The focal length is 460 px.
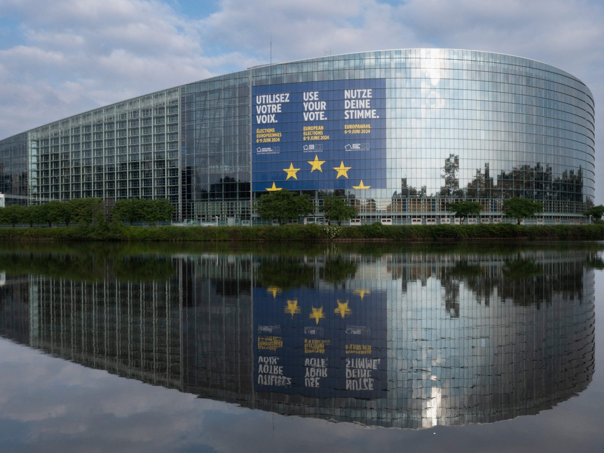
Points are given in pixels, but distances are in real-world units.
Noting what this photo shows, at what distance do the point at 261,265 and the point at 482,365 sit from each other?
82.8 ft

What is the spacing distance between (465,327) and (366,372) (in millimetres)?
5441

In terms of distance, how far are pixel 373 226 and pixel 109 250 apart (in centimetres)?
4185

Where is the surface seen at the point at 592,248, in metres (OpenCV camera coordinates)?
(35.54, 2.77, 57.85)

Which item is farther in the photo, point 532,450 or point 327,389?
point 327,389

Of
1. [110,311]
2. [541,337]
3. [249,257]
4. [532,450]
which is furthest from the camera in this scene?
[249,257]

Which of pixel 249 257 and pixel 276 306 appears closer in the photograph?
pixel 276 306

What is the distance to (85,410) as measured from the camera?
29.4 feet

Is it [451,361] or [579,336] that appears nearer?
[451,361]

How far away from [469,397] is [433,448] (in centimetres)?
232

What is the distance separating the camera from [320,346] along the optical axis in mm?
12837

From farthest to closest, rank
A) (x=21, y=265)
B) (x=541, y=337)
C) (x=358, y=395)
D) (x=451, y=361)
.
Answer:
(x=21, y=265) → (x=541, y=337) → (x=451, y=361) → (x=358, y=395)

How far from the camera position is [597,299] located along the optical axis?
20529 mm

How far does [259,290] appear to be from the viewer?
2234 centimetres

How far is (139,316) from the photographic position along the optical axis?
655 inches

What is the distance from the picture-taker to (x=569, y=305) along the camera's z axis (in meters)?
18.7

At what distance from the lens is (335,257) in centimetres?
4381

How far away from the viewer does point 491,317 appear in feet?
53.8

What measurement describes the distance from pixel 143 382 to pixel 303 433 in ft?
14.4

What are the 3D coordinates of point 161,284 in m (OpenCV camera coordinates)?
(-7.40, 3.07, 24.24)

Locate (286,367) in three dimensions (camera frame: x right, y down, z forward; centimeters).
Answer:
(-37, 342, 1124)

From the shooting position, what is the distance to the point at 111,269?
1275 inches

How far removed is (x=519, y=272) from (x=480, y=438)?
23.7 metres
